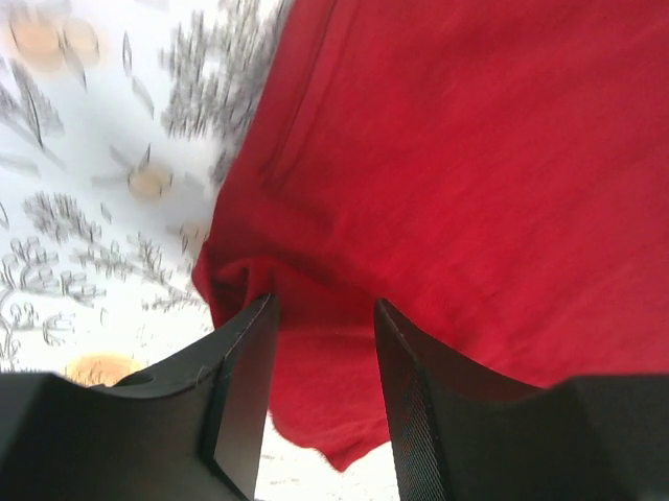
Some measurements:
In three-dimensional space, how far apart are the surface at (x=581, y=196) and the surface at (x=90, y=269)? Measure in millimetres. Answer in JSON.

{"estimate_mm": 198}

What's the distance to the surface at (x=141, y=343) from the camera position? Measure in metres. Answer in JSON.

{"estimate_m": 0.176}

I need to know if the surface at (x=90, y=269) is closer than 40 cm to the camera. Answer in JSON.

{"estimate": true}

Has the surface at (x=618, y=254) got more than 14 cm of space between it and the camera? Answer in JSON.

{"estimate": true}

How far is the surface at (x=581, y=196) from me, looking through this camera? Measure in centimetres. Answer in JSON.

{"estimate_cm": 17.1}

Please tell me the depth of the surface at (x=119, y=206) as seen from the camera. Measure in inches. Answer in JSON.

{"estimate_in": 5.5}

